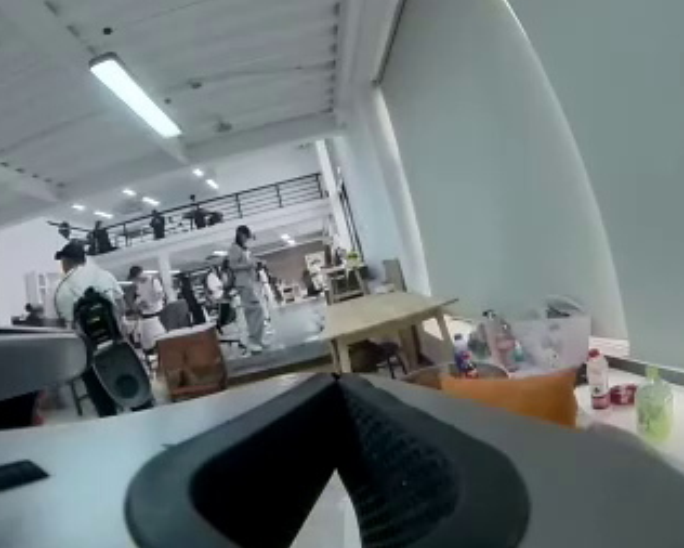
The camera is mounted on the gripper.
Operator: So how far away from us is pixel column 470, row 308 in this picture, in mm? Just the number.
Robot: 2208
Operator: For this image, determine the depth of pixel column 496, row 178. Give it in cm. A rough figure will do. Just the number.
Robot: 145
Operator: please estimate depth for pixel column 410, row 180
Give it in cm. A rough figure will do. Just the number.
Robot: 264
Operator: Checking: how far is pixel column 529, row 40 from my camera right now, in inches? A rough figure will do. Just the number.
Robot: 35
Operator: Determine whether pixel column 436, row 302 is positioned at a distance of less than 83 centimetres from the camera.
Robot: No.
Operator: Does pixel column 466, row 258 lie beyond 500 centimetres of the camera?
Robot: No.
